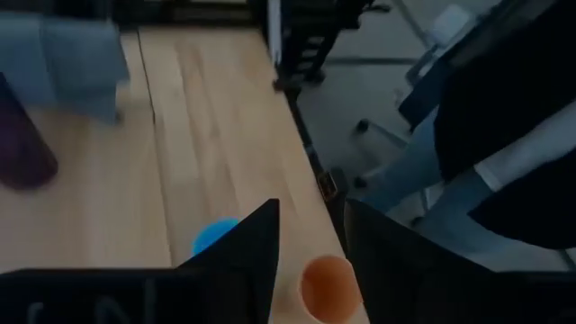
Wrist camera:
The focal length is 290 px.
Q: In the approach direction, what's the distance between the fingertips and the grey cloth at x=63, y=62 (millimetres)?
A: 260mm
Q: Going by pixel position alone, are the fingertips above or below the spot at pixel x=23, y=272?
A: above
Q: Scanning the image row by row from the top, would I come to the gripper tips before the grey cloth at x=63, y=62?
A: no
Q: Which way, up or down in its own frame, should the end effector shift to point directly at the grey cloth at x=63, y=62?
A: up
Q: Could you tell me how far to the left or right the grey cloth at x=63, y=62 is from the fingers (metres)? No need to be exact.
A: left by 0.28m
